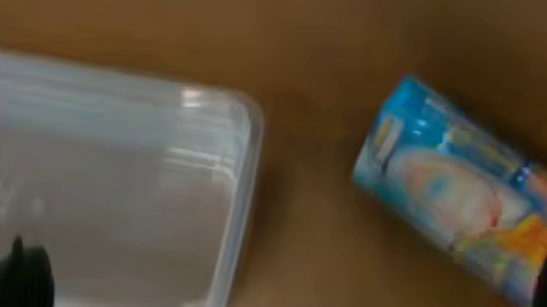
Query: Range to point 338,209? Use cm.
Result: Roughly 34.8 cm
Query: Range to point 32,196? Use cm.
Result: Roughly 36.0 cm
Query: Range to point 8,2? Use cm.
Result: Roughly 41.7 cm
Query: Range to point 333,29? Use cm.
Result: Roughly 39.6 cm
Query: Range to point 320,285? Use cm.
Result: Roughly 33.3 cm
